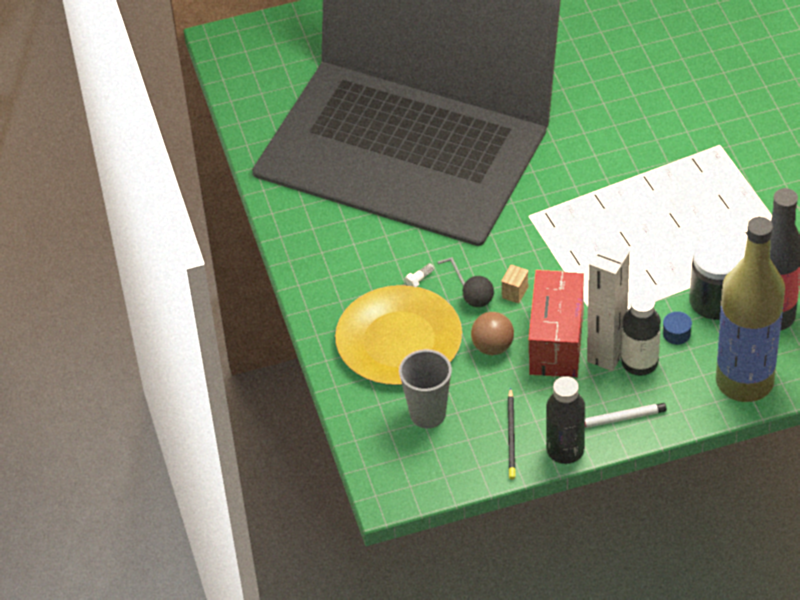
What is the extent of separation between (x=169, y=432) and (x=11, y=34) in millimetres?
1357

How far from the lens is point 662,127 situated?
11.558 ft

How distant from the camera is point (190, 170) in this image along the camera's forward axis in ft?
15.252

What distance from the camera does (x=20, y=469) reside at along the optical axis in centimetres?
422.8

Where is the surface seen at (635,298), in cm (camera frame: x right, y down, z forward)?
(29.9, -0.2, 317.0)

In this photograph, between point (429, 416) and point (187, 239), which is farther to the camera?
point (429, 416)

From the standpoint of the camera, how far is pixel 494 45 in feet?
11.393

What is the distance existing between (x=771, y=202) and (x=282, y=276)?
2.223 feet

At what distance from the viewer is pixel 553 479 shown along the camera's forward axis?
3145mm

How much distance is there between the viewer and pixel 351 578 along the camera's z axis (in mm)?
4057

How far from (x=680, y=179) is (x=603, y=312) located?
36.7cm

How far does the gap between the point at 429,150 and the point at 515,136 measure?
0.404 feet

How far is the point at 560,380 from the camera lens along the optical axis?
3082 millimetres

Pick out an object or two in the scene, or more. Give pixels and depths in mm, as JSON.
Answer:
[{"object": "bolt", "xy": [418, 275], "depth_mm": 3351}, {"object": "laptop", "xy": [421, 110], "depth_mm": 3549}]

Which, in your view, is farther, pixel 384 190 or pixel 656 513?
pixel 656 513

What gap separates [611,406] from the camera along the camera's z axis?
321.4 cm

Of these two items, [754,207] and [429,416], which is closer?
[429,416]

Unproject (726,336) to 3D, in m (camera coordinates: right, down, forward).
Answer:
(0.409, 0.046, 3.132)
